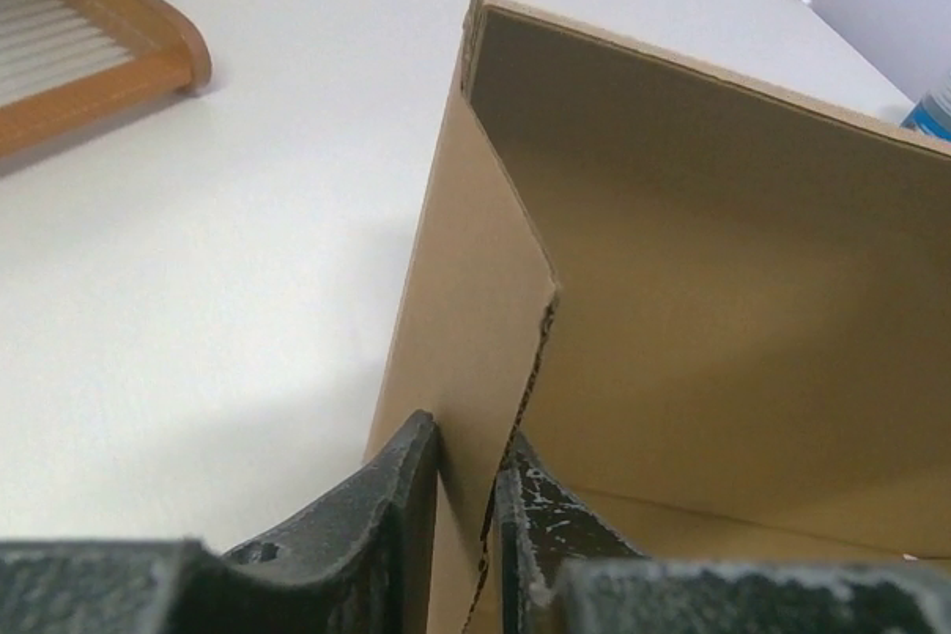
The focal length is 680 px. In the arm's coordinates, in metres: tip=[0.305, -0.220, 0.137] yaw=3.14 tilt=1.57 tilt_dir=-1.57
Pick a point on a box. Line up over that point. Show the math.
Box: pixel (736, 290)
Spot straight below the gripper: (378, 614)
Gap right in the picture ~ 0.085 m
Gap up in the picture ~ 0.070 m
Picture right, in the arm's axes = (cos(yaw), sin(yaw)) = (cos(3.14), sin(3.14)) = (-1.000, 0.002)
Picture up, in the arm's axes = (-sin(yaw), cos(yaw)) = (-0.002, -1.000)
Move = gap right * picture right + gap up * picture up = 0.085 * (-1.000, 0.002) + 0.070 * (-0.002, -1.000) = (-0.085, -0.070) m
New position = tip + move = (0.305, -0.220) + (-0.085, -0.070) = (0.220, -0.290) m
Distance to move = sqrt((-0.085)**2 + (-0.070)**2) = 0.110 m
Lined up already (within 0.02 m)? 0.110 >= 0.02, so no
